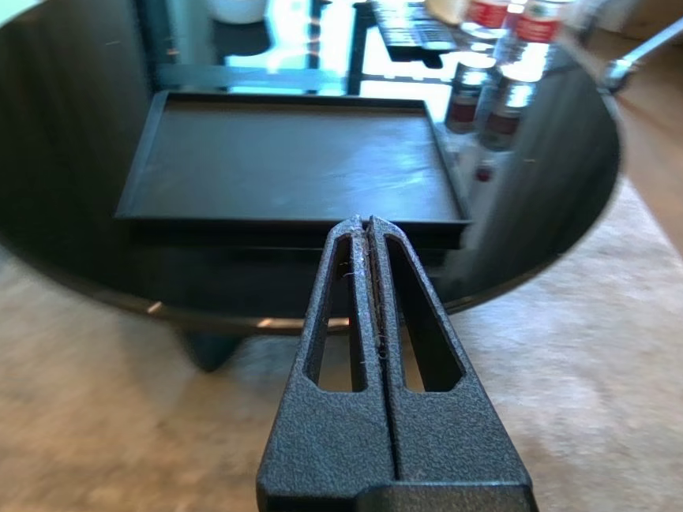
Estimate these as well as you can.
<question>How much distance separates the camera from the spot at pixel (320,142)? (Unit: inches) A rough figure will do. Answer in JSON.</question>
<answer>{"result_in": 25}</answer>
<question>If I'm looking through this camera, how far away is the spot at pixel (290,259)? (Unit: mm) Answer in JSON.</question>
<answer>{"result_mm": 495}</answer>
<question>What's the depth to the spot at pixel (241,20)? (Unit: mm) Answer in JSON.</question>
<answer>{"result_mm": 865}</answer>
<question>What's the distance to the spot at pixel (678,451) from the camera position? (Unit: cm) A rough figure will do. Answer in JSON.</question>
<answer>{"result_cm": 87}</answer>
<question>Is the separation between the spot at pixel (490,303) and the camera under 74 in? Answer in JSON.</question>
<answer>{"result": true}</answer>
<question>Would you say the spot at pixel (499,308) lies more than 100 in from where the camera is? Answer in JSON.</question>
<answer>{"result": false}</answer>
